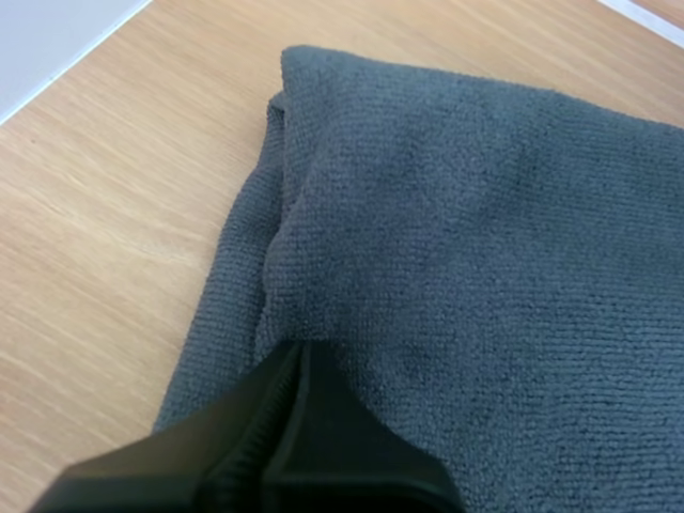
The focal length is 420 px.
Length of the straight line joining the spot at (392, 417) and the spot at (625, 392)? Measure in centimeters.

About 7.4 cm, straight-line.

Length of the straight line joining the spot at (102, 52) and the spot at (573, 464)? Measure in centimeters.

About 21.6 cm, straight-line.

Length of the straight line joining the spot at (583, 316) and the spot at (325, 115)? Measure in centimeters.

About 10.8 cm, straight-line.

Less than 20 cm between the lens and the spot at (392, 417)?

Yes

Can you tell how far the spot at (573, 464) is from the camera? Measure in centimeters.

Its depth is about 12.1 cm.

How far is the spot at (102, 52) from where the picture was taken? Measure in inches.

That's 6.2 in.

